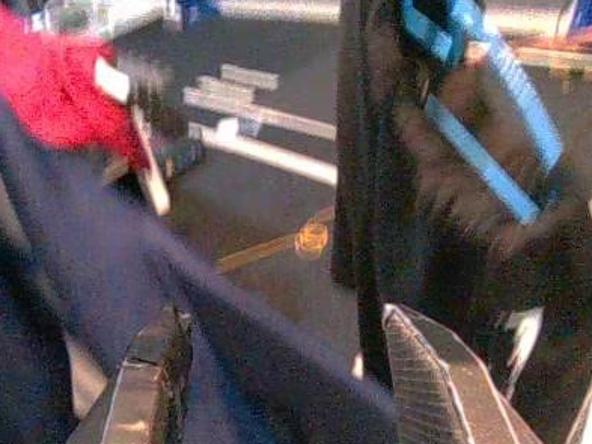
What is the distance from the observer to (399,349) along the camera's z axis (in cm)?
10.1

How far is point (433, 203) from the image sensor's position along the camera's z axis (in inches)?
14.70

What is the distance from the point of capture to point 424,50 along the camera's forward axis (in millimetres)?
399

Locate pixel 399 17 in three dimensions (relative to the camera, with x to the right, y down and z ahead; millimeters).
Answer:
(67, -134, 411)

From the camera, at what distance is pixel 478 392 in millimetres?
82

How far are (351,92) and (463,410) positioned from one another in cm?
40.4

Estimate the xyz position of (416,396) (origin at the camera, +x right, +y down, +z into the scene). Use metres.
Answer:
(0.018, 0.026, 0.093)

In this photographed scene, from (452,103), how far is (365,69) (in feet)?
0.248

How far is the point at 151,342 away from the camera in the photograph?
0.310ft

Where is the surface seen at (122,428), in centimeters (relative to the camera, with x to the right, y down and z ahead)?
(-2.2, 2.6, 7.5)

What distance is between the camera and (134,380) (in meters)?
0.084

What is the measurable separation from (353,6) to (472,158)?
6.20 inches

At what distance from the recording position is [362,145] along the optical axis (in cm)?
45.6

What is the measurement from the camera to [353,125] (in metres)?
0.470

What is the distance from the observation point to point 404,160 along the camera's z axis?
40.1 centimetres
